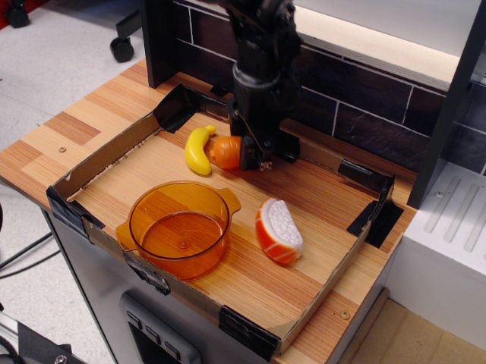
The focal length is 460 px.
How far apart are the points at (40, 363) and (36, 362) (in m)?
0.003
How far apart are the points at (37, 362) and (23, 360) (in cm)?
0.8
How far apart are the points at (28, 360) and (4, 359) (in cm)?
1.3
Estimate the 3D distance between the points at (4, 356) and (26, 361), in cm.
1.4
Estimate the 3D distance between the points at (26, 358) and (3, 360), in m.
0.012
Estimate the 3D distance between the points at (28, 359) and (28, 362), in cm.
0.2
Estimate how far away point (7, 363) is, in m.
0.255
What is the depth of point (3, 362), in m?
0.256
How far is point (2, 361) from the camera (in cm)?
25.6
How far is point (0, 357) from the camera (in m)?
0.258
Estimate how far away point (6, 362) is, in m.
0.256
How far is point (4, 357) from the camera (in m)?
0.258
